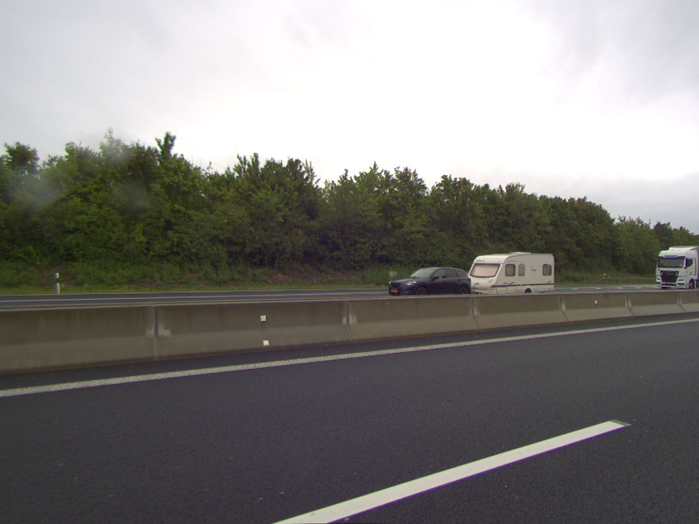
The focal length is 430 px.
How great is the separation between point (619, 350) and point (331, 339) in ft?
17.0

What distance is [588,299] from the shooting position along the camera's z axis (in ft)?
42.5

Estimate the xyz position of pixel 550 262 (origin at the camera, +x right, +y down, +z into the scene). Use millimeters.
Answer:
(11601, 27, 25058)

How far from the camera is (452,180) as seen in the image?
52885 mm

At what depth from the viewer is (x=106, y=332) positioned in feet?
20.6

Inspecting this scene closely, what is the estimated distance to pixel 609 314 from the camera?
43.4ft

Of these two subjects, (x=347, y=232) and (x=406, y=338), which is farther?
(x=347, y=232)

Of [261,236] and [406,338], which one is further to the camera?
[261,236]

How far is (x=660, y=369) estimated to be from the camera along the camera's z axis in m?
6.49

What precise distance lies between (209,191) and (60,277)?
1603 cm

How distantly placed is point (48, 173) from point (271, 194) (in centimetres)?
1494

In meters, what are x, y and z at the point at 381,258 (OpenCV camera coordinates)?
(3.18, -0.30, 42.79)

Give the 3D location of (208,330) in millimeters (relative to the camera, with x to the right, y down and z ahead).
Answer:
(-2331, 1087, 7053)

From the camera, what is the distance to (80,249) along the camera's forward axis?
26295 millimetres

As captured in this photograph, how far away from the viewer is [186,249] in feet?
99.7

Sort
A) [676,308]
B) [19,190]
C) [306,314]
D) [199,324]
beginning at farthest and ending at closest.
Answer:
1. [19,190]
2. [676,308]
3. [306,314]
4. [199,324]

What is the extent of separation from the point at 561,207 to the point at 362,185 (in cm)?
3726

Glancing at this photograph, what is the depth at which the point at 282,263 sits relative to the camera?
34.1 m

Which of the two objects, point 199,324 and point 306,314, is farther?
point 306,314

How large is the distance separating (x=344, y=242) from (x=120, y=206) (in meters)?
18.1

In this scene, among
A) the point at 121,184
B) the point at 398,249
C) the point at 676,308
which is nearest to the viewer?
the point at 676,308

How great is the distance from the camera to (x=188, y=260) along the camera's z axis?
1201 inches

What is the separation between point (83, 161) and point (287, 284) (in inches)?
670
